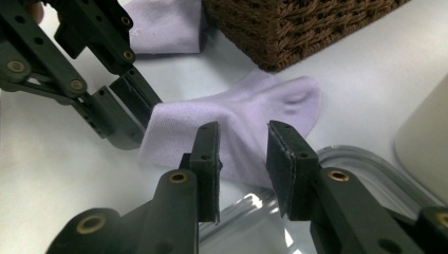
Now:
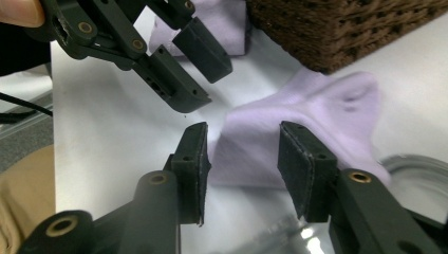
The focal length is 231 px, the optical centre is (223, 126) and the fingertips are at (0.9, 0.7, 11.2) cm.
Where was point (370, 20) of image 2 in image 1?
[310, 21]
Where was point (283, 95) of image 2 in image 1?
[232, 92]
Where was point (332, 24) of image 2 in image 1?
[272, 24]
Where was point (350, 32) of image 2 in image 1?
[292, 32]
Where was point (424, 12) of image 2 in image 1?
[362, 14]
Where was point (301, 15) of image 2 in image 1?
[248, 15]
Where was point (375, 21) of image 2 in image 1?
[316, 22]
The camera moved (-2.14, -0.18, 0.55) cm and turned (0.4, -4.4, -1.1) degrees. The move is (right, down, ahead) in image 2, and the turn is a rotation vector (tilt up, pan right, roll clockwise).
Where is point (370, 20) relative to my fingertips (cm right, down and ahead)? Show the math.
Match in image 1: (310, 21)
Lens distortion: small
With the camera's turn undone = (310, 21) rotated by (-0.4, 4.4, 1.1) degrees = (333, 21)
Parallax in x = 333 - 370 = -37 px
Pixels from centre = 333 - 223 = 110 px
Depth = (focal length * move right - pixels from centre * move ahead) / parallax = (231 * (-2.14) - 110 * 0.55) / (-37) = (-494.34 - 60.5) / (-37) = -554.84 / (-37) = 15.0 cm
Right of the camera = (x - centre x) * depth / focal length = (370 - 223) * 15.0 / 231 = 9.5 cm
Down from the camera = (y - centre y) * depth / focal length = (20 - 126) * 15.0 / 231 = -6.9 cm
From the fingertips = (right, down, depth) - fingertips = (9.5, -6.9, 15.0) - (0.9, 0.7, 11.2) = (8.6, -7.6, 3.8) cm
Between the fingers? no
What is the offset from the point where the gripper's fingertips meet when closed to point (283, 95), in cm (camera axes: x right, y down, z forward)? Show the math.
Match in image 1: (232, 92)
Lens distortion: small
With the camera's turn undone = (232, 92) rotated by (-0.4, 4.4, 1.1) degrees = (250, 94)
Parallax in x = 250 - 283 = -33 px
Pixels from centre = 250 - 223 = 27 px
Depth = (focal length * move right - pixels from centre * move ahead) / parallax = (231 * (-2.14) - 27 * 0.55) / (-33) = (-494.34 - 14.85) / (-33) = -509.19 / (-33) = 15.4 cm
Right of the camera = (x - centre x) * depth / focal length = (283 - 223) * 15.4 / 231 = 4.0 cm
Down from the camera = (y - centre y) * depth / focal length = (95 - 126) * 15.4 / 231 = -2.1 cm
From the fingertips = (right, down, depth) - fingertips = (4.0, -2.1, 15.4) - (0.9, 0.7, 11.2) = (3.1, -2.8, 4.2) cm
Between the fingers? no
